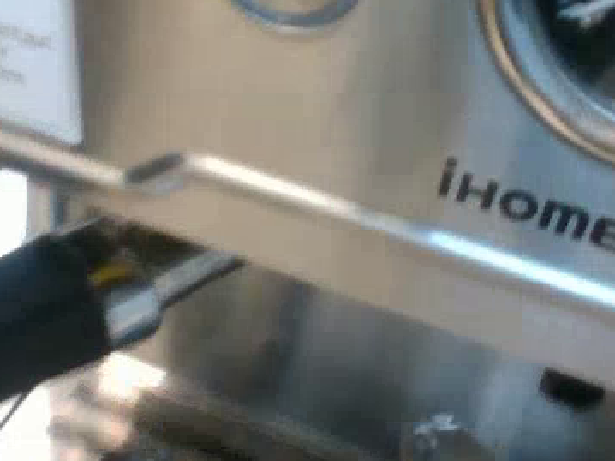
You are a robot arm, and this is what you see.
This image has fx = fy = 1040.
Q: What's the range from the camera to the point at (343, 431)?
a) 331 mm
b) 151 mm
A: a) 331 mm
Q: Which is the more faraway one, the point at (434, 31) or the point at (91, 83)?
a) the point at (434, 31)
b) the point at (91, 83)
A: b) the point at (91, 83)
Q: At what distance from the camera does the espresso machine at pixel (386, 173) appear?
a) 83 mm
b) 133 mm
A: b) 133 mm
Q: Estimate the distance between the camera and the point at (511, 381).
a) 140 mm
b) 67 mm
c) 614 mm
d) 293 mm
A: d) 293 mm
